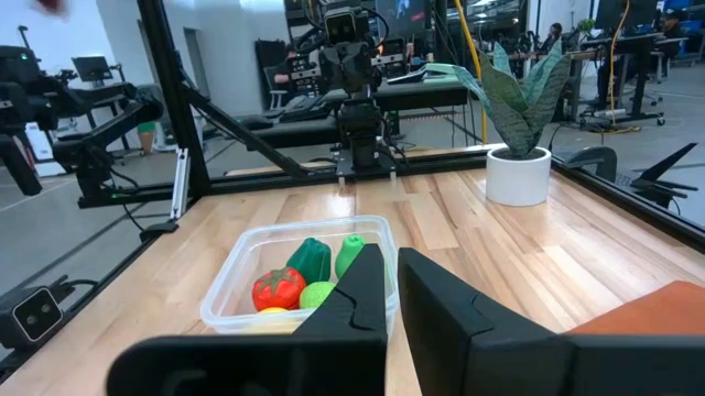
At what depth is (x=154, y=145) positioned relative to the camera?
12.764 feet

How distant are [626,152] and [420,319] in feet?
13.036

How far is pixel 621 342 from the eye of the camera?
37 millimetres

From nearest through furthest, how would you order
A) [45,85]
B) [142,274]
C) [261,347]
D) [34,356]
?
[261,347]
[34,356]
[142,274]
[45,85]

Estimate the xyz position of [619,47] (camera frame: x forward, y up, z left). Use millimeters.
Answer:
(3579, 1557, -2728)

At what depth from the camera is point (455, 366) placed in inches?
2.47

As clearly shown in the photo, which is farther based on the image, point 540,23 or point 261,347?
point 540,23

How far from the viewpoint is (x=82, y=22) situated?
13.229ft

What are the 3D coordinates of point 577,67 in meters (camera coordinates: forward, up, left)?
(4.220, 1.599, -2.715)

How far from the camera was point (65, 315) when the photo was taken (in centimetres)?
41.0

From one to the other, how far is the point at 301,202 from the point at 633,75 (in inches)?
183.16

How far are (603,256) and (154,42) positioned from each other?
0.785 m

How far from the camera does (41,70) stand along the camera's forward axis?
67.3cm

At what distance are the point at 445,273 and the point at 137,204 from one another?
2.803 ft

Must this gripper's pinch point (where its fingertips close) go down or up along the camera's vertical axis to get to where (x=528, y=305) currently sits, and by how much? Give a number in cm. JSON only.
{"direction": "down", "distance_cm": 8.4}

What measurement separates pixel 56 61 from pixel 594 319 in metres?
5.372

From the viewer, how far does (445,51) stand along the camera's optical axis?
3.803 feet

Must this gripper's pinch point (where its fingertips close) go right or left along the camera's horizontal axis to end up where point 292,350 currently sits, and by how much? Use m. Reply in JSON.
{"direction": "left", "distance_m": 0.016}

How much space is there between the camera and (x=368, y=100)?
71.8cm

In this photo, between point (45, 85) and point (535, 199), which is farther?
point (45, 85)

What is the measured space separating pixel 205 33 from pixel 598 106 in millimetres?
4931

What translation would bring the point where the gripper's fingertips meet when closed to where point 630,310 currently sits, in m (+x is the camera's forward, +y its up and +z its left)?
(0.207, -0.079, -0.240)

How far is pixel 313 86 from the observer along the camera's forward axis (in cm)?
58.6

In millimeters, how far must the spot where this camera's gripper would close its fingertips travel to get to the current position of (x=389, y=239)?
257

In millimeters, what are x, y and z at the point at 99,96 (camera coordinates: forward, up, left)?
(789, 235, 555)

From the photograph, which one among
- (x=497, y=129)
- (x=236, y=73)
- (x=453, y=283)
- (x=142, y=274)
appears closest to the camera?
(x=453, y=283)

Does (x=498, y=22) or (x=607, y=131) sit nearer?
(x=607, y=131)
